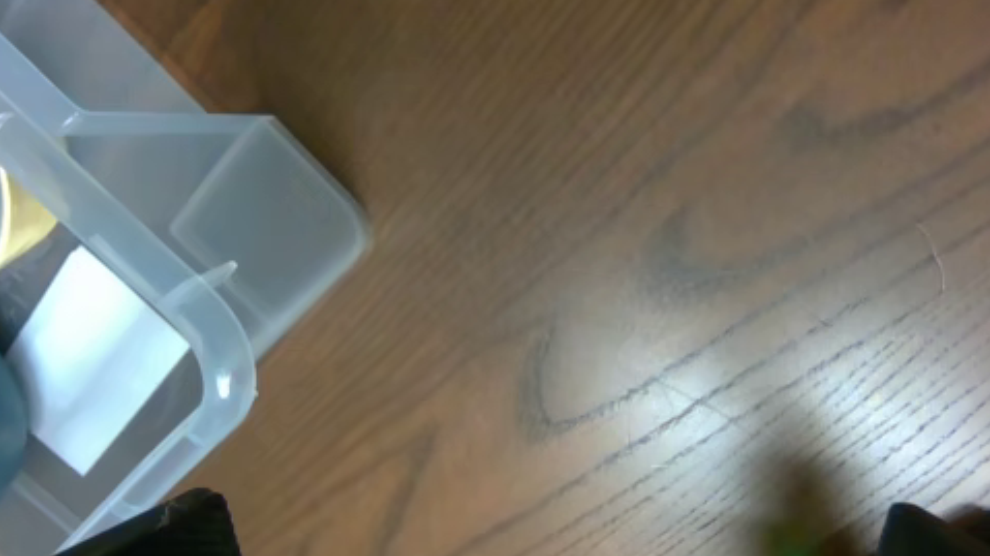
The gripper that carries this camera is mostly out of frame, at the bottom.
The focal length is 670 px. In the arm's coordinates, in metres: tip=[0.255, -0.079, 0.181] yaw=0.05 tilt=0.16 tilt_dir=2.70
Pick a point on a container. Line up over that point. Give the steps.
Container: at (187, 189)
Going straight down, the gripper lands at: (617, 232)
Error right in the picture ≈ -0.191 m
Error up in the picture ≈ 0.013 m
Picture right, in the arm's axes = (cos(yaw), sin(yaw)) = (cos(0.05), sin(0.05)) = (0.999, 0.050)
Picture up, in the arm's axes = (-sin(yaw), cos(yaw)) = (-0.050, 0.999)
Move = error right × picture right + error up × picture up = -0.191 × (0.999, 0.050) + 0.013 × (-0.050, 0.999) = (-0.191, 0.003) m
Goal = tip + move = (0.255, -0.079) + (-0.191, 0.003) = (0.064, -0.076) m
Length of the move = √((-0.191)² + 0.003²) = 0.191 m
Lined up already (within 0.02 m)? 0.191 ≥ 0.02, so no
